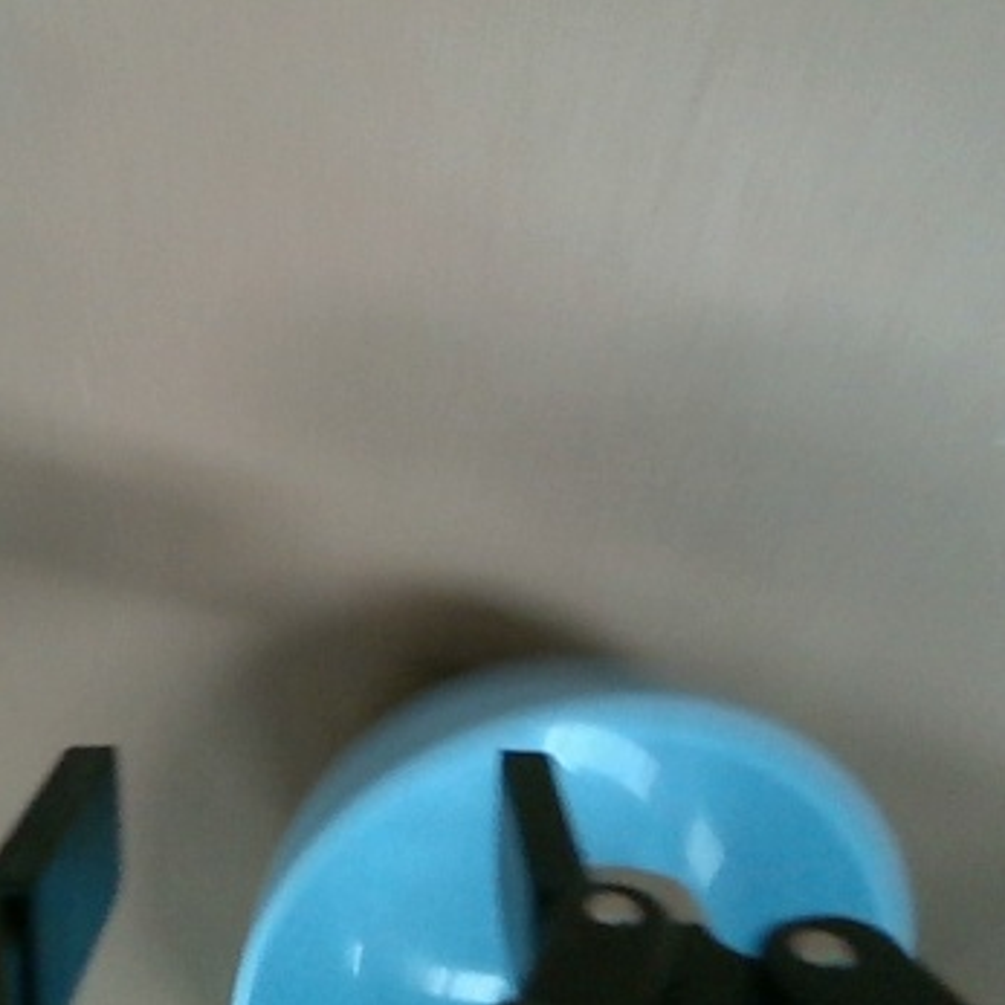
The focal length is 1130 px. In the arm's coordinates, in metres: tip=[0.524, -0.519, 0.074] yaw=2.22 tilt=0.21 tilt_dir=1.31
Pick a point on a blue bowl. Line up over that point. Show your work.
Blue bowl: at (699, 806)
Going straight down, the gripper lands at: (277, 634)
Offset right in the image ≈ 0.085 m
Offset up in the image ≈ -0.034 m
Image right, in the arm's axes = (cos(yaw), sin(yaw)) = (cos(2.22), sin(2.22)) = (-0.605, 0.797)
Image up, in the arm's axes = (-sin(yaw), cos(yaw)) = (-0.797, -0.605)
Move = offset right * image right + offset up * image up = 0.085 * (-0.605, 0.797) + (-0.034) * (-0.797, -0.605) = (-0.024, 0.088) m
Target = tip + move = (0.524, -0.519) + (-0.024, 0.088) = (0.500, -0.431) m
Distance to move = sqrt((-0.024)^2 + 0.088^2) = 0.091 m
Lined up to begin with (within 0.02 m)? 0.091 >= 0.02, so no
